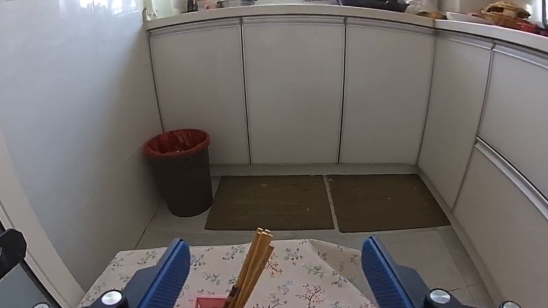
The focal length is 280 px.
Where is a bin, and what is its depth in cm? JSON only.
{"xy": [178, 155], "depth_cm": 92.7}
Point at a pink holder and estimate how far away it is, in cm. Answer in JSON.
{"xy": [208, 306], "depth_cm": 37.5}
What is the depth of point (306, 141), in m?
1.207
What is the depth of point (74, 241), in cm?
59.1
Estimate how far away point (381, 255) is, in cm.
9.6
